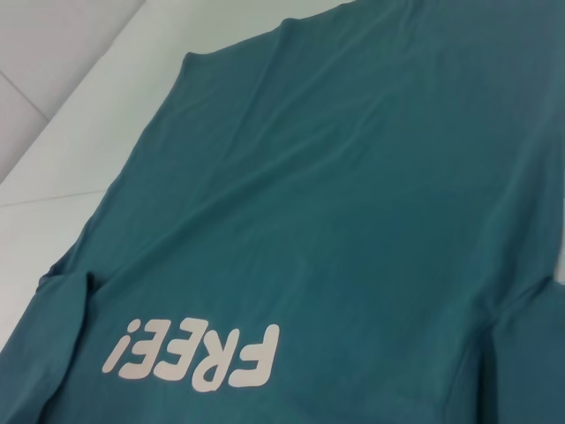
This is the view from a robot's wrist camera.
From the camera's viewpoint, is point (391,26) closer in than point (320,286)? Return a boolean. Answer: false
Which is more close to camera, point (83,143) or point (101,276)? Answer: point (101,276)
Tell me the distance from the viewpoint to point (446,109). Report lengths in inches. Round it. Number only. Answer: 18
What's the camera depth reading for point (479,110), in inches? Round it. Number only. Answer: 17
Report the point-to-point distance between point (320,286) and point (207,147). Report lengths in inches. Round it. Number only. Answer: 11
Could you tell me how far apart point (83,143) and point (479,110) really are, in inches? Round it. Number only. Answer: 25
